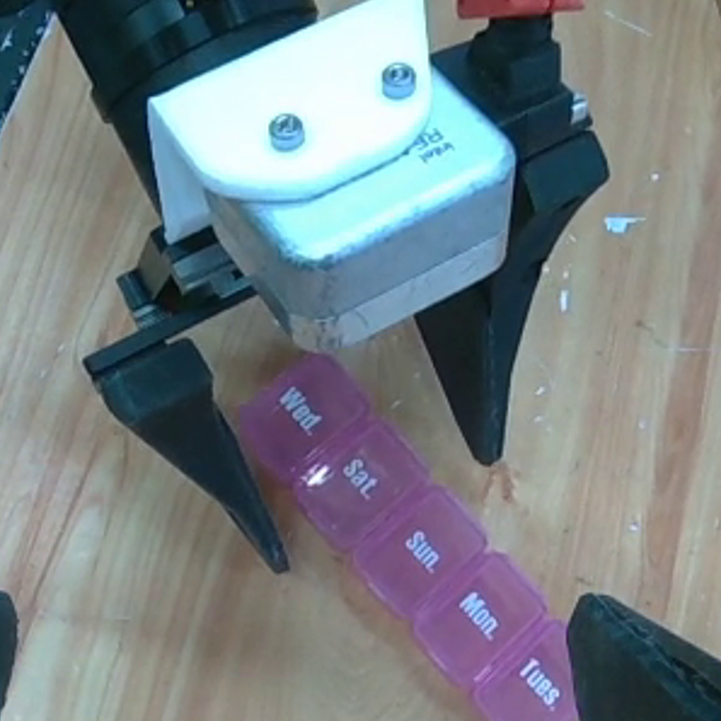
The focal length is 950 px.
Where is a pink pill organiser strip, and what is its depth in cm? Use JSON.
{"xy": [414, 545], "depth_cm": 29.5}
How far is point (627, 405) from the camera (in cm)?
34.6
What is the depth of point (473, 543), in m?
0.300
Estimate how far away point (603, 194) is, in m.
0.364
